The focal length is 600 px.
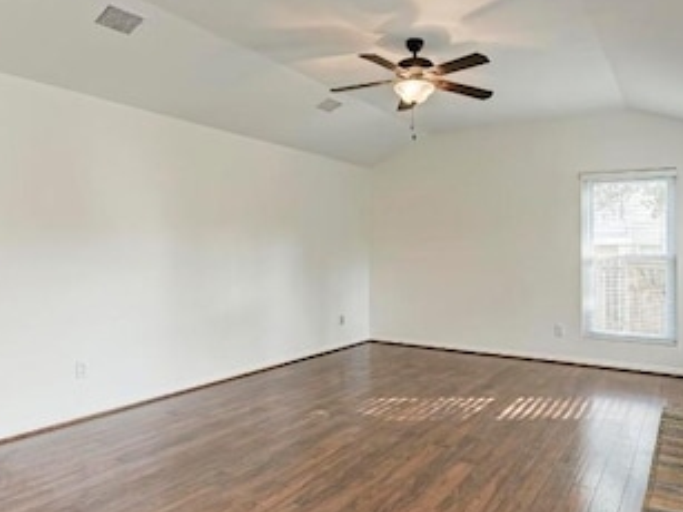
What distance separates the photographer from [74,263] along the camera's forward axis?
4.53 metres

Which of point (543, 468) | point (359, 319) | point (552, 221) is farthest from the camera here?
point (359, 319)

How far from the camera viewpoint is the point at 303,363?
6.71 m

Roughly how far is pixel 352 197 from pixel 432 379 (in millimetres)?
2850

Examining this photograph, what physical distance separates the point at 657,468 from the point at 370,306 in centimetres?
511

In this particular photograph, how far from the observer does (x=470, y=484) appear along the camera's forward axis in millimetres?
3311

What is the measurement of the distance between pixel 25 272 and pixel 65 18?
5.73 feet

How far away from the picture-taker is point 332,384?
18.8ft

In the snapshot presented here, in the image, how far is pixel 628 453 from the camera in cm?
376

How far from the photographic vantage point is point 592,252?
6411 millimetres

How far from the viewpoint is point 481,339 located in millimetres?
7156

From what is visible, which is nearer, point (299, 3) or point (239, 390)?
point (299, 3)

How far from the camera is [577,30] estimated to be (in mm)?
3815

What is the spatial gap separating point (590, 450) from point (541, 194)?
3543mm

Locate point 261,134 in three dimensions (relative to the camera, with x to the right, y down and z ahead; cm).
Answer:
(-81, -125, 613)

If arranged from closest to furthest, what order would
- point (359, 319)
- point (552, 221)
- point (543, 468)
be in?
point (543, 468)
point (552, 221)
point (359, 319)

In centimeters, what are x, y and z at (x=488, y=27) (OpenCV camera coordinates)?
(96, -149, 382)

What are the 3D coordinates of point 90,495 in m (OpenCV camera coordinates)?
(-1.33, 1.27, 3.23)

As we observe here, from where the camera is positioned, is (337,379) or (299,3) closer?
(299,3)

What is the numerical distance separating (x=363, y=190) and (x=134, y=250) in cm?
369

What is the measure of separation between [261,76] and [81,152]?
1.54 meters

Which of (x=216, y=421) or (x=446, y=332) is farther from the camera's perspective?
(x=446, y=332)

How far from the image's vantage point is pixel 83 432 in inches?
167
